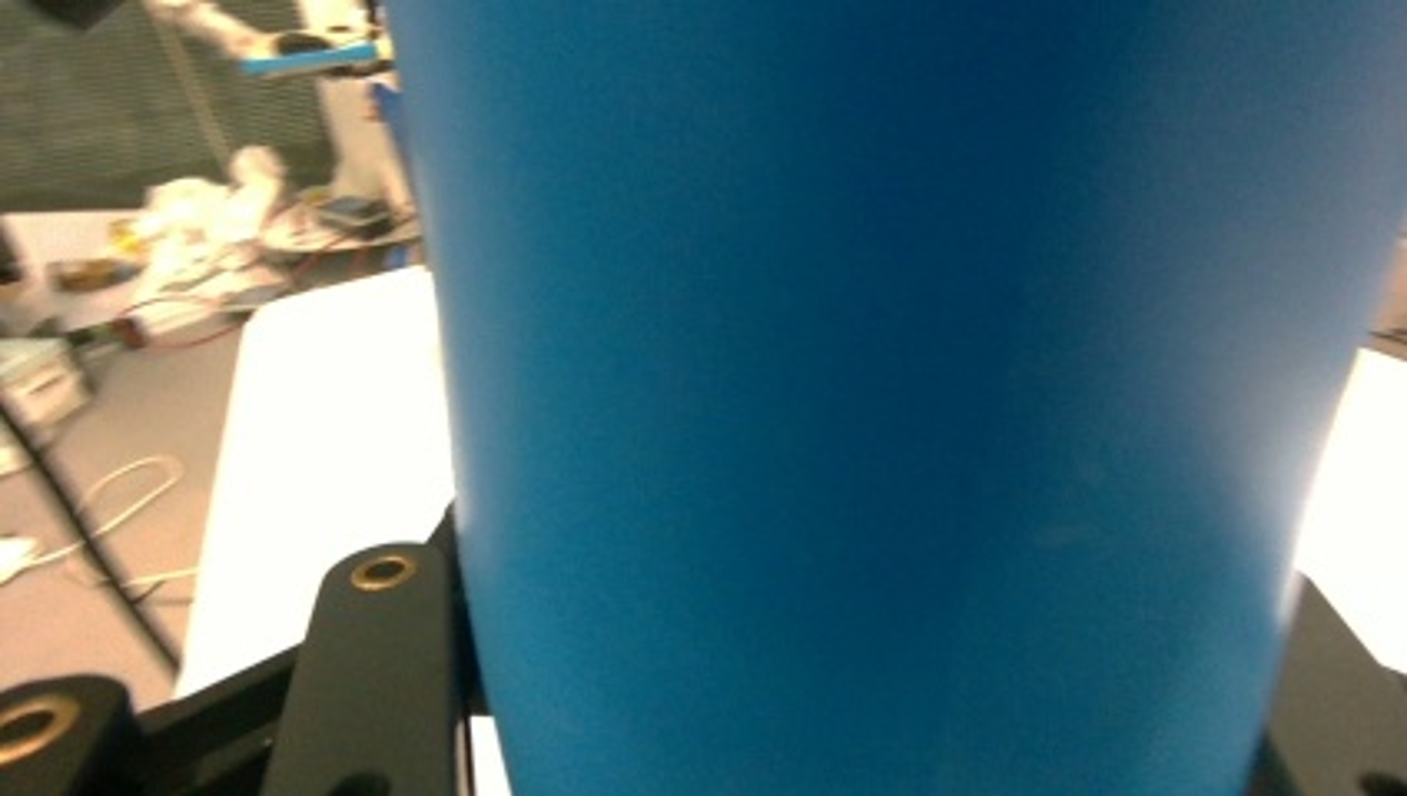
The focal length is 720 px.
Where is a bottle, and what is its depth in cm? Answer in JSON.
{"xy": [864, 383], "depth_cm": 4.3}
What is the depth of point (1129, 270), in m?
0.040
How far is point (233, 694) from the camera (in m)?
0.076
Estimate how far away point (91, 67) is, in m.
2.681
